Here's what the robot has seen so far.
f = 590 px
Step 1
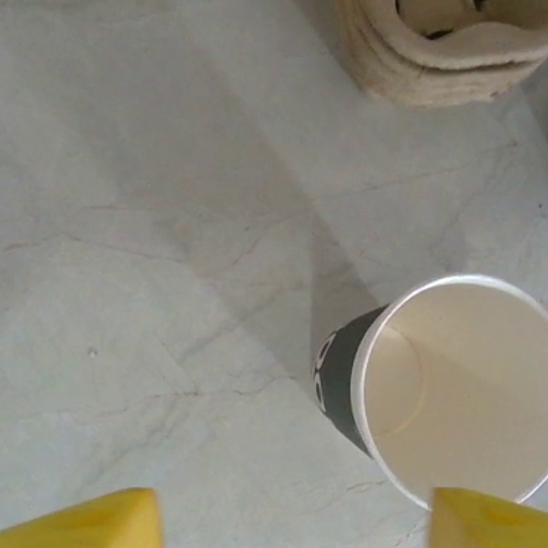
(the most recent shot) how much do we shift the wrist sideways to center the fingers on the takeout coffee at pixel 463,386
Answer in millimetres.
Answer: Roughly 85mm right.
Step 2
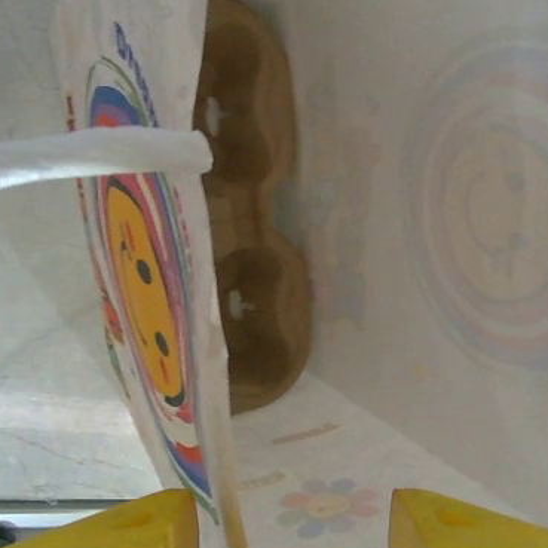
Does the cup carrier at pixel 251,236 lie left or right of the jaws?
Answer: That's left.
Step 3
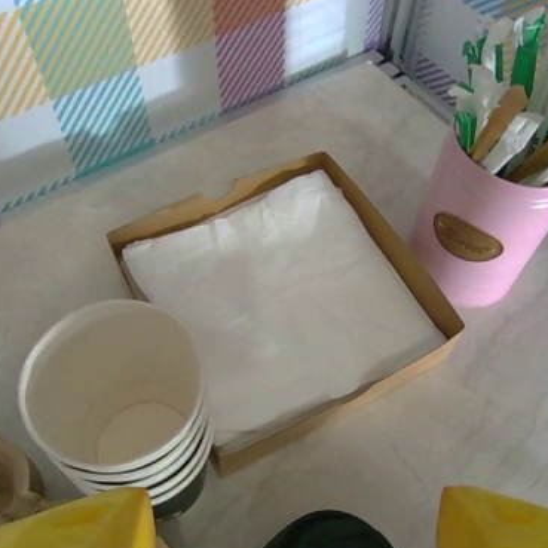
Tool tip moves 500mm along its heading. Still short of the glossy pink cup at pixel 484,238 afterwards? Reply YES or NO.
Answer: NO.
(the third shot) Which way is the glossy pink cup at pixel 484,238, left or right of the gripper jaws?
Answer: right
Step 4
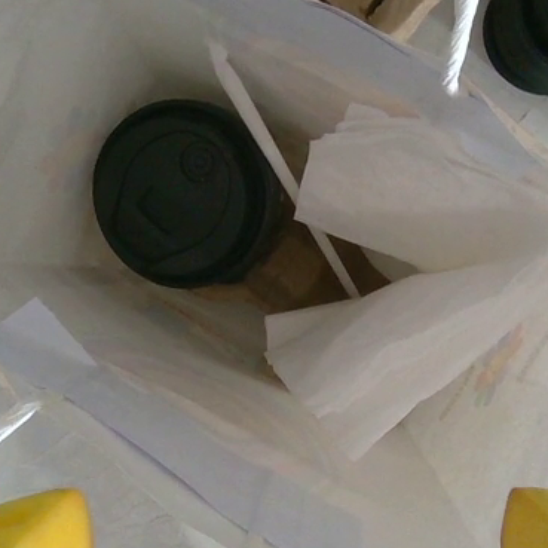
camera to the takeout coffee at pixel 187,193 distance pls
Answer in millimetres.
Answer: Approximately 263mm.
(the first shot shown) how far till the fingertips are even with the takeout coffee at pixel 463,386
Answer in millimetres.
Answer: Something like 167mm.
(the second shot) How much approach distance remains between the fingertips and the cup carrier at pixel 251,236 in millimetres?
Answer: It's 227mm.
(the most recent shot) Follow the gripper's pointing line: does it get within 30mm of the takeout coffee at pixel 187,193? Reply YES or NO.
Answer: NO.
